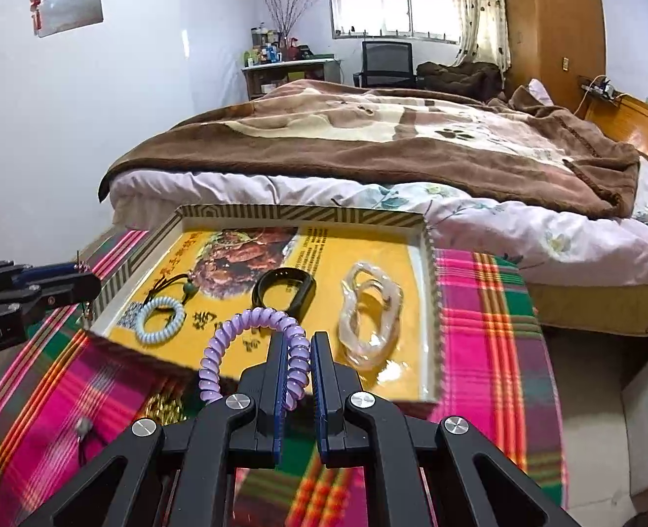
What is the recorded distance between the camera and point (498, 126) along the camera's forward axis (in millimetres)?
1034

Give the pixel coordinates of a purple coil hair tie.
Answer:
[238,329]

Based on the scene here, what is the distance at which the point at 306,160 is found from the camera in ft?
2.21

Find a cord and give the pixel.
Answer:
(83, 425)

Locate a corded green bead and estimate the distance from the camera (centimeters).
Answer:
(187, 289), 28.8 centimeters

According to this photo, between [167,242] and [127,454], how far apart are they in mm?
362

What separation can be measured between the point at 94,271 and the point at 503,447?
505mm

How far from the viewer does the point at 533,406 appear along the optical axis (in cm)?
18.2

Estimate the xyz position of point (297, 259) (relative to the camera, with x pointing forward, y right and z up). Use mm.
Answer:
(332, -29, 4)

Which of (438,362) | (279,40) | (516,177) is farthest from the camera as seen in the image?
(279,40)

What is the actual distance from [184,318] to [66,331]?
0.17m

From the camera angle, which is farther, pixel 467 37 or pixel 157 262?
pixel 467 37

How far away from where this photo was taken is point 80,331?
255mm

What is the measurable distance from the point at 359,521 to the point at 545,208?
2.244ft

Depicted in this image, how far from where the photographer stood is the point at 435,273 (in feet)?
0.85

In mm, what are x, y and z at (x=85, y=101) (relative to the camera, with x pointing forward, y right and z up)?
(959, -1115, 790)

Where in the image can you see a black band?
(283, 287)

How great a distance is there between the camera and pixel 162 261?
34.7 centimetres

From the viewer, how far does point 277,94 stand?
4.770 feet

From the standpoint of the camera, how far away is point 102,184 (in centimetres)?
74.3

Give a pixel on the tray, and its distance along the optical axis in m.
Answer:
(298,213), 0.370 m

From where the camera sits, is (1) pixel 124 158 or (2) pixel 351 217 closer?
(2) pixel 351 217

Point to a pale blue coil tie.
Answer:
[160,314]
